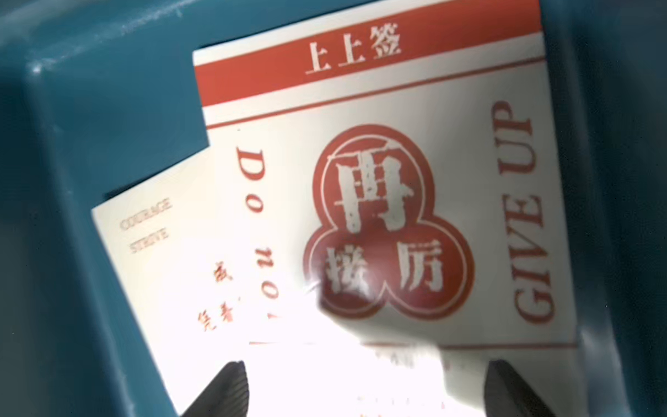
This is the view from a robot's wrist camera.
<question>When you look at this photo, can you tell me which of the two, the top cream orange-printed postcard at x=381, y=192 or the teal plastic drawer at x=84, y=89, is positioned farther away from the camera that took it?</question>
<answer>the teal plastic drawer</answer>
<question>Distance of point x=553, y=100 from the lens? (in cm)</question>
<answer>9.1 cm</answer>
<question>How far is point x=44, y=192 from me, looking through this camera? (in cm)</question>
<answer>13.3 cm</answer>
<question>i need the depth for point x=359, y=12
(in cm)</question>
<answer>9.9 cm</answer>
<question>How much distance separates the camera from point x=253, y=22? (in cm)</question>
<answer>10.8 cm</answer>
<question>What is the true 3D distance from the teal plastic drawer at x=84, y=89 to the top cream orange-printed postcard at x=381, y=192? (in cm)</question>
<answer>10.8 cm</answer>
